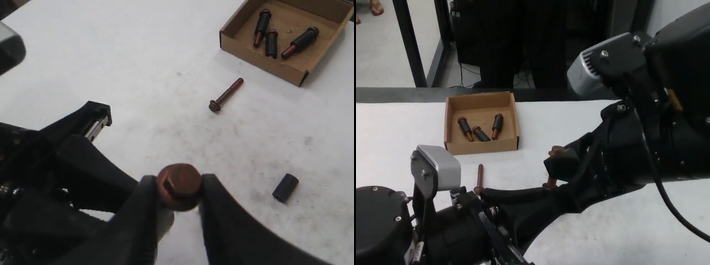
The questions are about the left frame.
measured depth of the loose bolt located at (226, 94): 41.9 centimetres.
sensor-to-spot at (79, 232) distance: 13.6 centimetres.
distant one of the spot at (62, 89), the spot at (113, 194): The spot at (62, 89).
camera range to the spot at (201, 228): 34.9 centimetres.
distance the loose bolt located at (226, 94) to the spare sleeve located at (285, 187): 15.9 centimetres.
sensor-to-spare sleeve located at (285, 187) distance: 34.4 centimetres.
